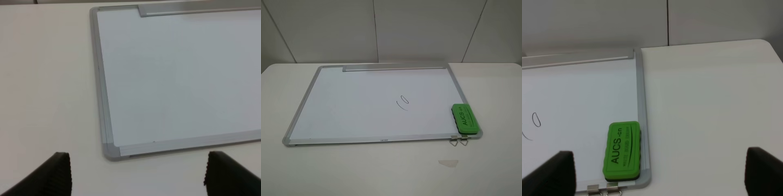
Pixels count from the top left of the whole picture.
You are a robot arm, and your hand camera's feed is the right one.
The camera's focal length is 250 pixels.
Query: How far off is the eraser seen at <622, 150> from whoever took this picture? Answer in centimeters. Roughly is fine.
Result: 42
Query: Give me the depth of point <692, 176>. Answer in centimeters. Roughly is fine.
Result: 41
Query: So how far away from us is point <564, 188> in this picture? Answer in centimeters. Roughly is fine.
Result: 11
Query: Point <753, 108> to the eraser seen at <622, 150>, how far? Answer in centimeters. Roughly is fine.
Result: 28
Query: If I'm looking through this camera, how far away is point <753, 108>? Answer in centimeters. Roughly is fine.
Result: 50
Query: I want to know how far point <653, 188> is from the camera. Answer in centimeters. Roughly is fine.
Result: 40
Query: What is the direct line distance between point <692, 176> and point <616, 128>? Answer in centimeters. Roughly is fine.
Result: 16
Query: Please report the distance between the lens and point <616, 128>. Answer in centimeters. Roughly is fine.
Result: 45
